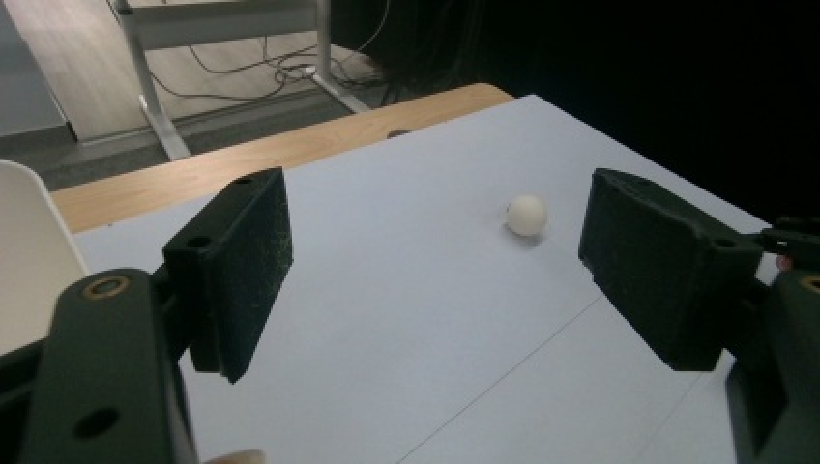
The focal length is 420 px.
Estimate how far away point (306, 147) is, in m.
0.522
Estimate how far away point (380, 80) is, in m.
2.239
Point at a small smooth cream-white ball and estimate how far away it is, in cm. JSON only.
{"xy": [528, 207], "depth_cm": 39.5}
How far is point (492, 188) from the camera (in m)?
0.473
